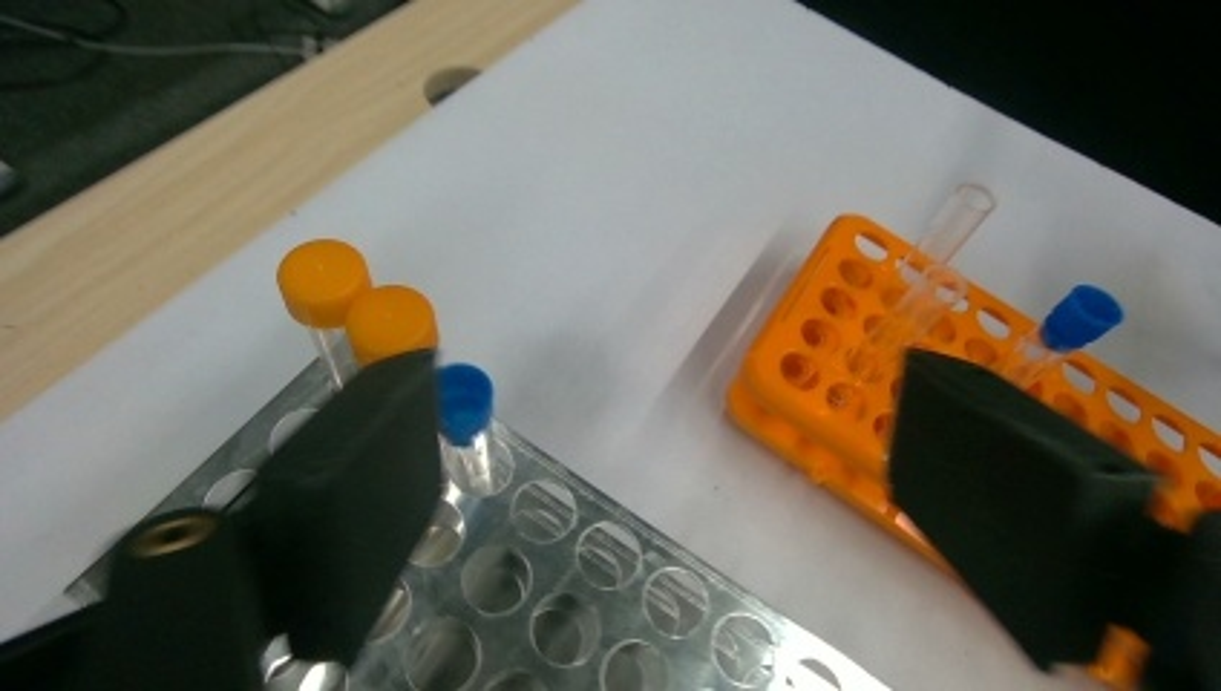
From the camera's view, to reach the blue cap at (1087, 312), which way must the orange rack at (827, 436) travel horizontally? right
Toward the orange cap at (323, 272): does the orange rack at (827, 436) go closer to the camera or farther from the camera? closer
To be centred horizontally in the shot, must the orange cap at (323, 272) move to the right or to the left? right
